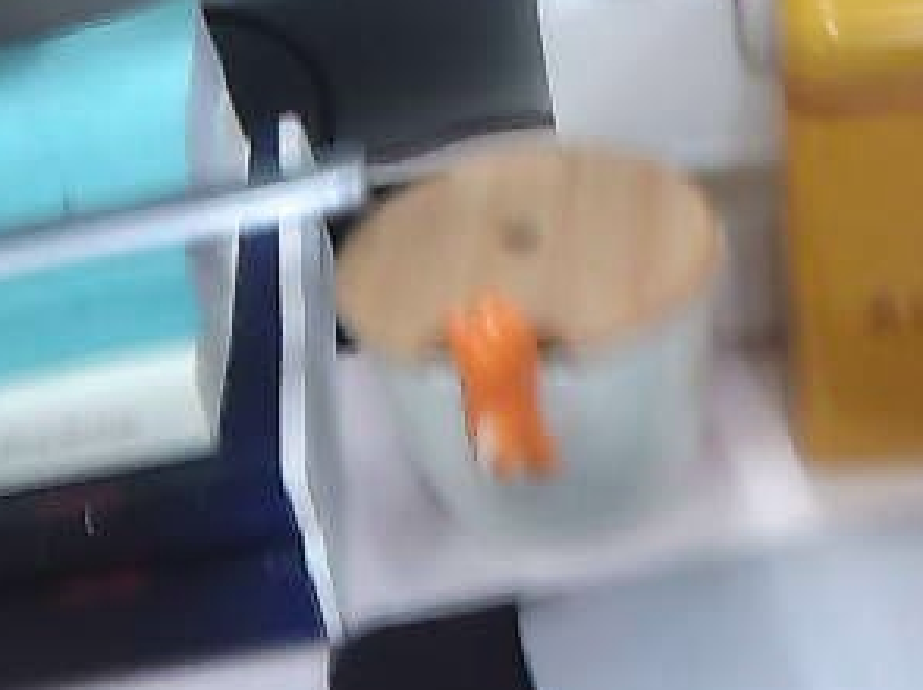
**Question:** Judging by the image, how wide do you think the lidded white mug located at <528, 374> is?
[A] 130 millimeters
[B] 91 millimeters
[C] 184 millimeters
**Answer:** [B]

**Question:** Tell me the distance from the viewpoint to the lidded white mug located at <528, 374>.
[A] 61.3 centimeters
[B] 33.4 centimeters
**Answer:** [B]

